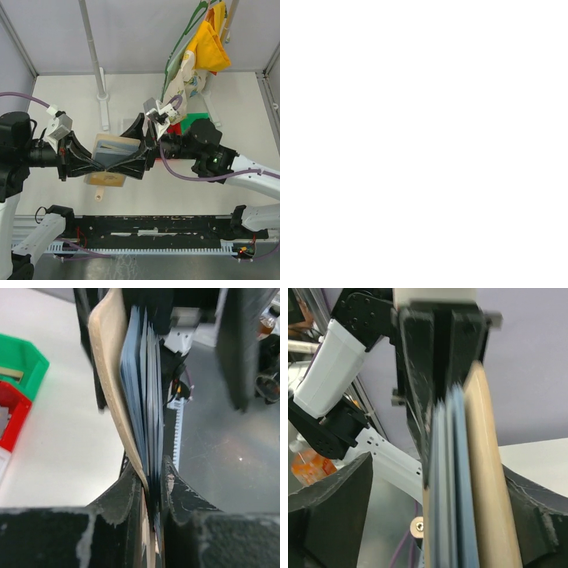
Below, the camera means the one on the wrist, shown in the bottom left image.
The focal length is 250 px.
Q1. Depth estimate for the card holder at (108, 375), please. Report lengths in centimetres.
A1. Roughly 9.0cm from the viewpoint.

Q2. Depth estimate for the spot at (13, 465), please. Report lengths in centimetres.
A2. Roughly 49.6cm from the viewpoint.

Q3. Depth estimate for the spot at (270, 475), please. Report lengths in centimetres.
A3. Roughly 65.0cm from the viewpoint.

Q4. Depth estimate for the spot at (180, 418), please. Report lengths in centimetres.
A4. Roughly 66.3cm from the viewpoint.

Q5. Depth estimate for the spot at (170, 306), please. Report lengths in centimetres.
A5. Roughly 16.4cm from the viewpoint.

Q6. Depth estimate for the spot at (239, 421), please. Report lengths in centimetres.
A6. Roughly 72.0cm from the viewpoint.

